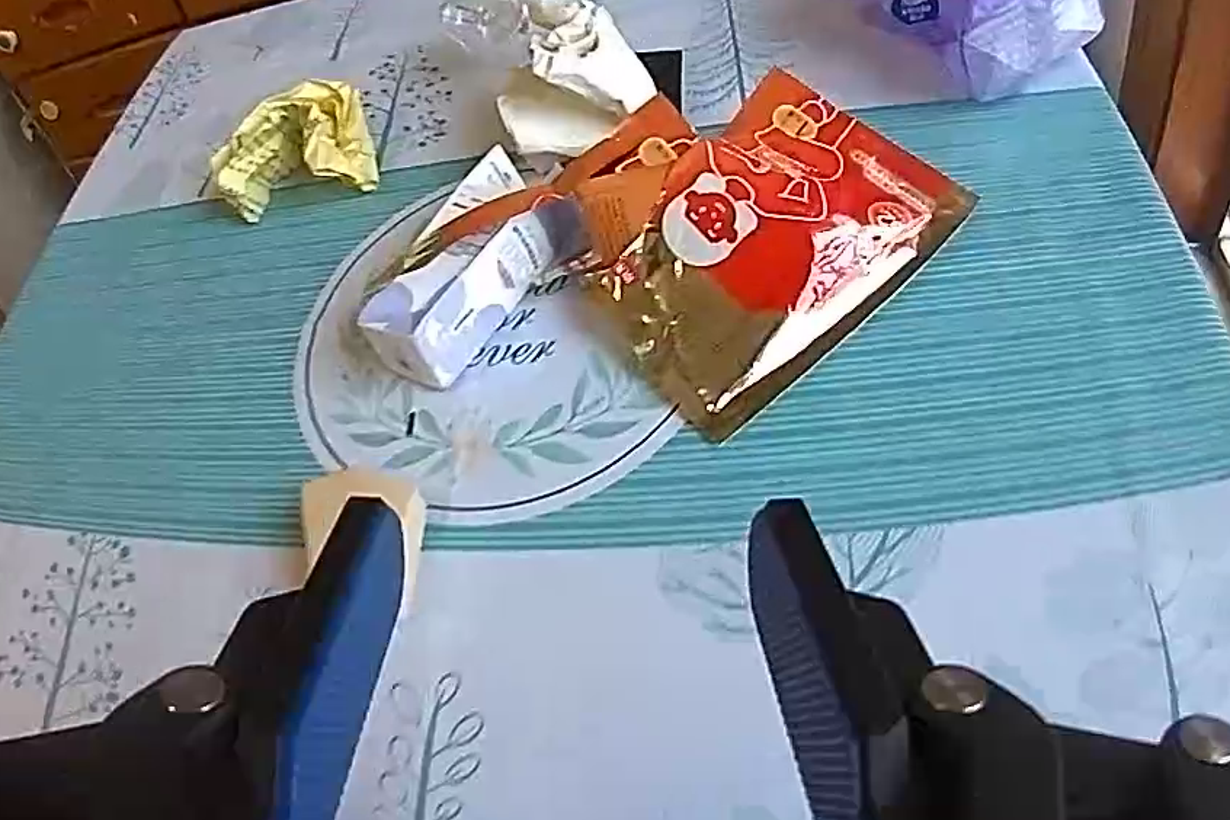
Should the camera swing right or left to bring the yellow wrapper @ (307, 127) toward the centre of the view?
left
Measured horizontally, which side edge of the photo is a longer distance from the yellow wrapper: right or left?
right
